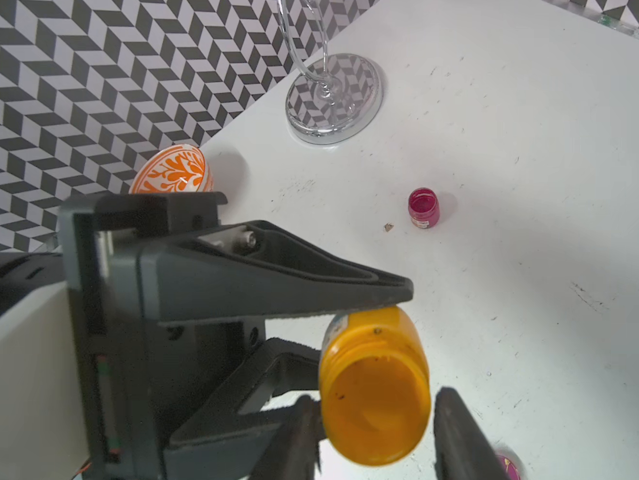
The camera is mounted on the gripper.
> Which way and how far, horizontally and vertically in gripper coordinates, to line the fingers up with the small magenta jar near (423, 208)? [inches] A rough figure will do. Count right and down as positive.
(3, 2)
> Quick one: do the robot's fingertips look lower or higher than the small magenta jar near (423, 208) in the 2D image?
lower
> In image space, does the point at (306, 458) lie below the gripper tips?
yes
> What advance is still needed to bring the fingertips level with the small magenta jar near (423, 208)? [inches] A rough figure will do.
10
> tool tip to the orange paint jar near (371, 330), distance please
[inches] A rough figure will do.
1
